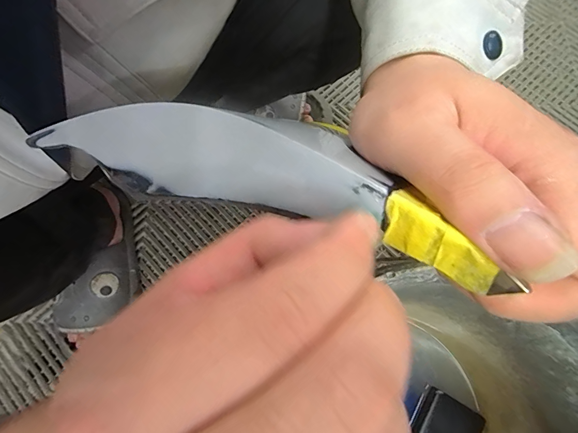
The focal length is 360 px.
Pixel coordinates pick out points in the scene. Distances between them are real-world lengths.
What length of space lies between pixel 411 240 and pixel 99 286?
0.52 metres

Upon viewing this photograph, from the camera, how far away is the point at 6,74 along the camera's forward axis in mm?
133

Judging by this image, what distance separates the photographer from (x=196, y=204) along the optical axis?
0.65m

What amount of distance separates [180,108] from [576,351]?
13.11 inches

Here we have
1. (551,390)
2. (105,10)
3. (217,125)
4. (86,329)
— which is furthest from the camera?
(86,329)

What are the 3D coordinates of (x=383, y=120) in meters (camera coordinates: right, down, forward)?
(0.036, -0.036, 0.135)

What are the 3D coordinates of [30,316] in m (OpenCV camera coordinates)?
(-0.428, 0.166, 0.593)

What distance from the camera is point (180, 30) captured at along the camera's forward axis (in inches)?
8.58

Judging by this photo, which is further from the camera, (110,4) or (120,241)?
(120,241)

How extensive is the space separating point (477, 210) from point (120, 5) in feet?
0.59

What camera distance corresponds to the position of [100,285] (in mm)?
524

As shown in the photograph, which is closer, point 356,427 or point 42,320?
point 356,427

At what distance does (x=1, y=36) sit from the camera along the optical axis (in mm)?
124

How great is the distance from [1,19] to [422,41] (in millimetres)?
168

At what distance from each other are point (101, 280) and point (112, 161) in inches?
17.22

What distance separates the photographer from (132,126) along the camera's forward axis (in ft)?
0.48

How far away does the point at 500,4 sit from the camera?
18.9cm

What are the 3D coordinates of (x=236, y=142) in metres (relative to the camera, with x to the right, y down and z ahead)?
(-0.020, -0.028, 0.137)

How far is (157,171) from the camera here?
15.2cm

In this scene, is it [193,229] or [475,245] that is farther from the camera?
[193,229]

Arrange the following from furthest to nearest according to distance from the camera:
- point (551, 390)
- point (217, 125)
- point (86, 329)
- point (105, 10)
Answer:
point (86, 329) → point (551, 390) → point (105, 10) → point (217, 125)

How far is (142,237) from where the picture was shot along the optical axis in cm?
63.3

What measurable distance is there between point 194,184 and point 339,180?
0.207ft
